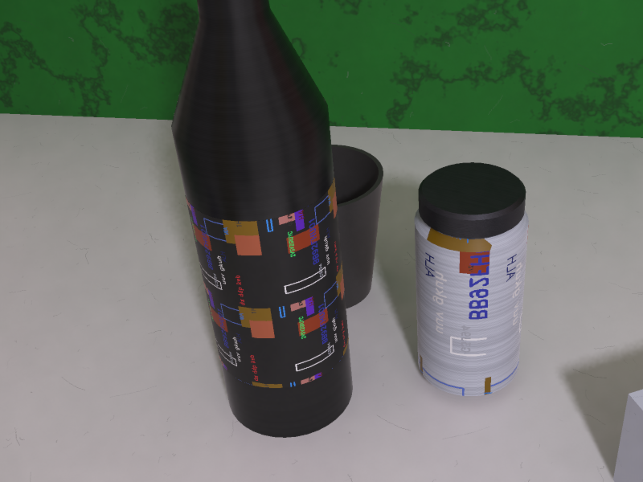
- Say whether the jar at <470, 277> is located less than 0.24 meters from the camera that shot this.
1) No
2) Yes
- 1
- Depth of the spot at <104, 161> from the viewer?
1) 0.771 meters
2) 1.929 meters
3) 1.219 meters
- 1
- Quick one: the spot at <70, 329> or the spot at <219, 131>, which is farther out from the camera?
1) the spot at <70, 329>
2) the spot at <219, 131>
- 1
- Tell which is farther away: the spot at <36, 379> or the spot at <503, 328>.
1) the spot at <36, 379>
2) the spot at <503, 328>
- 1
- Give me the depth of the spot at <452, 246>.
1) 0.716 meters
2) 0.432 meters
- 2
